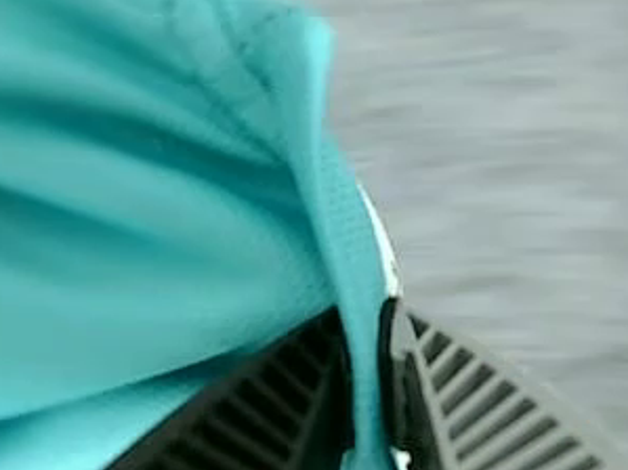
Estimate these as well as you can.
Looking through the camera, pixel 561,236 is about 16.7cm away.
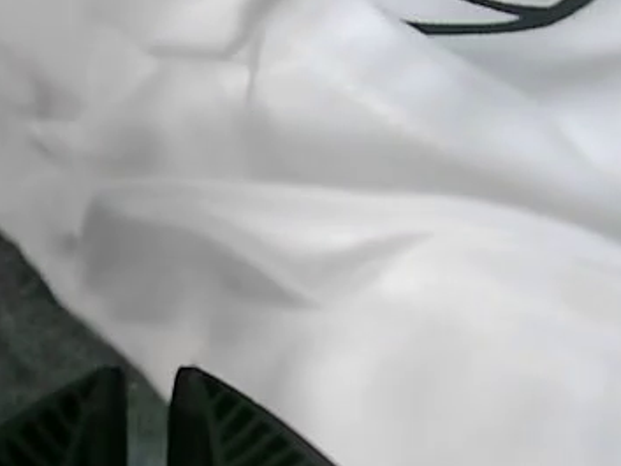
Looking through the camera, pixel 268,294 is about 13.4cm away.
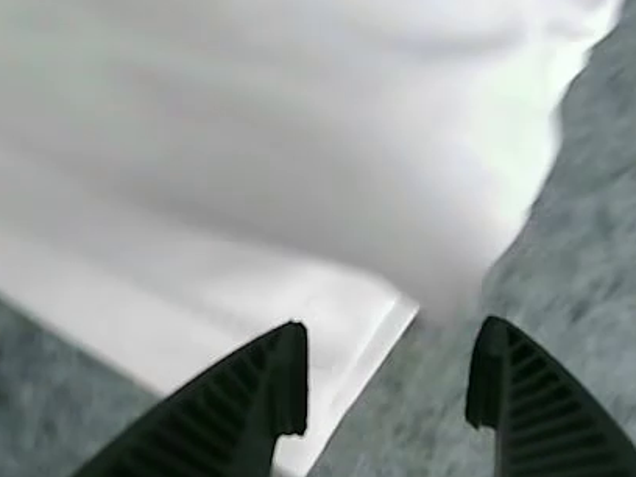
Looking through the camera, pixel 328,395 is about 15.8cm away.
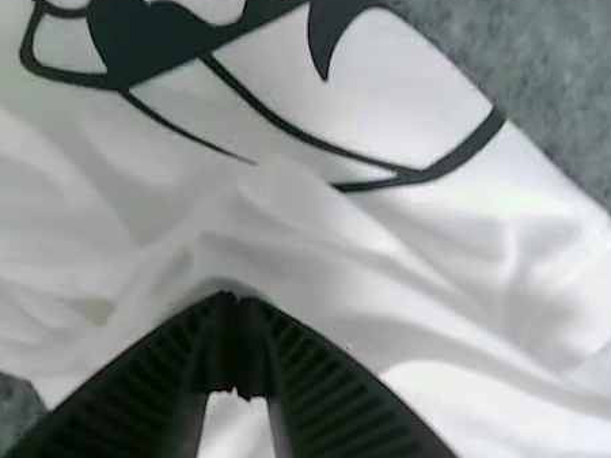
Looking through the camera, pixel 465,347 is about 13.8cm away.
